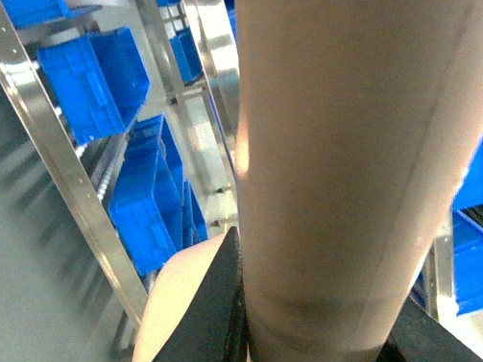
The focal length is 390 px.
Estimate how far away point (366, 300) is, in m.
0.060
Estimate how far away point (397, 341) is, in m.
0.065
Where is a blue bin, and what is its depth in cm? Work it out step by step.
Pixel: (95, 71)
Edge pixels: (81, 37), (117, 132)
Apparent size = √((117 − 81)² + (132 − 37)²) = 102 px
True size ≈ 28.7 cm
Distance = focal length × true size / apparent size = 390 × 28.7 / 102 = 109.7 cm
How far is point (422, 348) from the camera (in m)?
0.063
